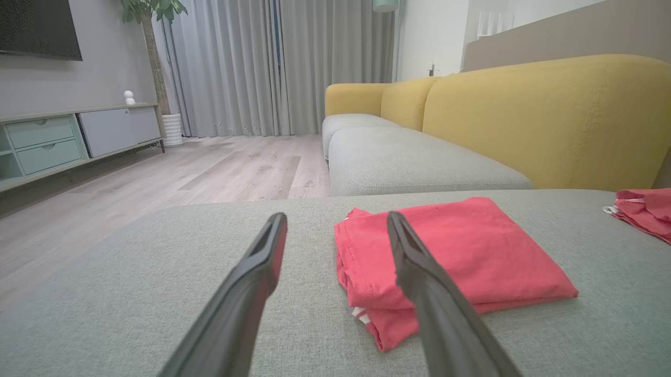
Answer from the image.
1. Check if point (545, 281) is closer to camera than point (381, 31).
Yes.
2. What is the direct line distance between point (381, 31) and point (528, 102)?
Approximately 315.6 cm.
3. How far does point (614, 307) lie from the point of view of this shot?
Approximately 22.3 cm.
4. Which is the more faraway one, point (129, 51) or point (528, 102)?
Point (129, 51).
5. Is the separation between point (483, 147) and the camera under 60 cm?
No.
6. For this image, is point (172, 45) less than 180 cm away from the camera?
No.
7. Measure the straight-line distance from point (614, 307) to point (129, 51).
Approximately 373.7 cm.
